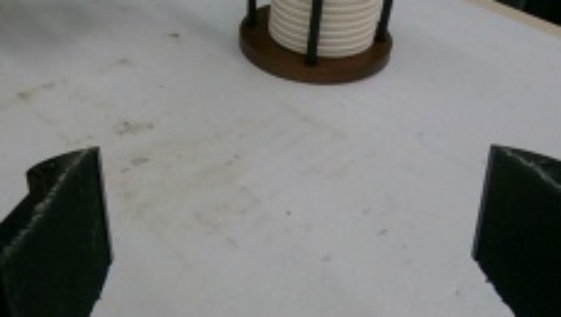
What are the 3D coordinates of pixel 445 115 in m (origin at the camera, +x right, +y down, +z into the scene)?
(0.099, -0.025, 0.332)

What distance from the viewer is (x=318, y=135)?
304mm

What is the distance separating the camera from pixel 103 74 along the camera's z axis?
0.338 metres

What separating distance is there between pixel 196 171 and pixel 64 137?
78 mm

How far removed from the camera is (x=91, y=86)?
32.7cm

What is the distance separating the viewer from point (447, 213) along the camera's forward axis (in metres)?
0.262

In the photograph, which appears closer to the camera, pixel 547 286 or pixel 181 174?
pixel 547 286

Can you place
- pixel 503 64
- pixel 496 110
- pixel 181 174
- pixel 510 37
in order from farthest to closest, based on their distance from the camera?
pixel 510 37 > pixel 503 64 > pixel 496 110 > pixel 181 174

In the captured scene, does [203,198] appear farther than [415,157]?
No

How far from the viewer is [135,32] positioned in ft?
1.273

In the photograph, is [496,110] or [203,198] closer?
[203,198]

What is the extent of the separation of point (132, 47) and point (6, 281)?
32.6 centimetres

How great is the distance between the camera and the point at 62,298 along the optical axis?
3.24 inches

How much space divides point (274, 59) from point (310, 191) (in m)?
0.117

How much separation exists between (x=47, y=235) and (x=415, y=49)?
0.357 metres

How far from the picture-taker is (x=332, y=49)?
0.351 meters

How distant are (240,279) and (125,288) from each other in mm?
47

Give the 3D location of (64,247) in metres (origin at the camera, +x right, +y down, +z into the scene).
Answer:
(-0.036, 0.015, 0.084)

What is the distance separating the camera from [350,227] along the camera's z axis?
0.812 feet

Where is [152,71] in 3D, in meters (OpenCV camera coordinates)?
(-0.083, -0.055, 0.345)

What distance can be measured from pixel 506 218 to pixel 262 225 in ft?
0.505

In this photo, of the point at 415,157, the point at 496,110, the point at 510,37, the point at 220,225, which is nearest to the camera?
the point at 220,225

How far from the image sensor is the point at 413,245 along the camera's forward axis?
243 millimetres
